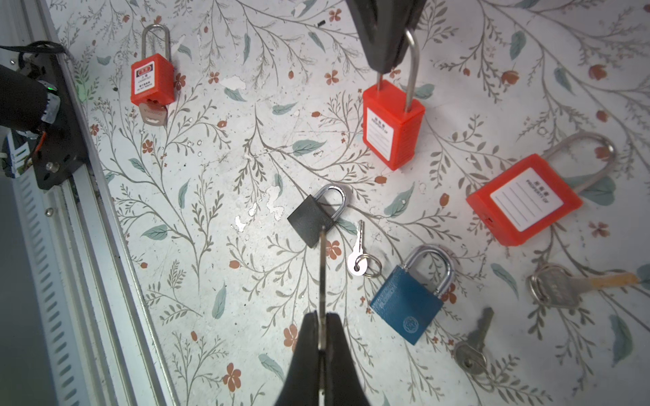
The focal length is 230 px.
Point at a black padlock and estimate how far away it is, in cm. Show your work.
Position in the image: (308, 219)
Opposite edges: (305, 198), (333, 225)
Span in pixels = √((333 − 305)² + (225 − 198)²) = 39 px
Physical span ≈ 3.0 cm
Distance from the camera = focal length × physical span ÷ span in pixels = 230 × 3.0 ÷ 39 = 17.7 cm
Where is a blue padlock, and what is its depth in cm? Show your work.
Position in the image: (407, 306)
Opposite edges: (390, 326), (444, 250)
Span in pixels = √((444 − 390)² + (326 − 250)²) = 93 px
Physical span ≈ 6.1 cm
Distance from the camera = focal length × physical span ÷ span in pixels = 230 × 6.1 ÷ 93 = 15.1 cm
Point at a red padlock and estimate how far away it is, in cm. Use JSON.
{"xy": [526, 198], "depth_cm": 14.4}
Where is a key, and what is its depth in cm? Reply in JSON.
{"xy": [468, 351], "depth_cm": 15.4}
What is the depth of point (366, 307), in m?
0.175
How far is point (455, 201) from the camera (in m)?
0.171
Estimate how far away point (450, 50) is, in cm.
19.0
